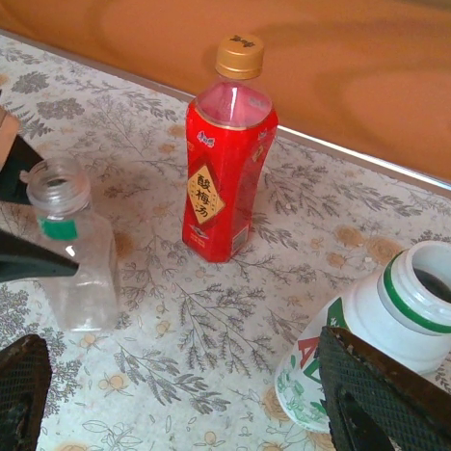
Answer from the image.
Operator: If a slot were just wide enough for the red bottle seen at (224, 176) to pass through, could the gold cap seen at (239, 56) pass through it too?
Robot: yes
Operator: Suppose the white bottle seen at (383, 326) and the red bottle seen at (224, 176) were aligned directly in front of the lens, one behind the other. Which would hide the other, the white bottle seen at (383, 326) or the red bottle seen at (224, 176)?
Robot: the white bottle
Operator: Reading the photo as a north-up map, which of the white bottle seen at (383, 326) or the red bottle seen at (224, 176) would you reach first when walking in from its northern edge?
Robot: the red bottle
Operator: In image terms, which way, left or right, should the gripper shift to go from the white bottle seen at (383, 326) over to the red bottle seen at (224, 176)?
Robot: left
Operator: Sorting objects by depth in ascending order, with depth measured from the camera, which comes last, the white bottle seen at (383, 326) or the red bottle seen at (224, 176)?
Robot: the red bottle
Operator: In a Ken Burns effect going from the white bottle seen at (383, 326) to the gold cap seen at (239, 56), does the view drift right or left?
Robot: left
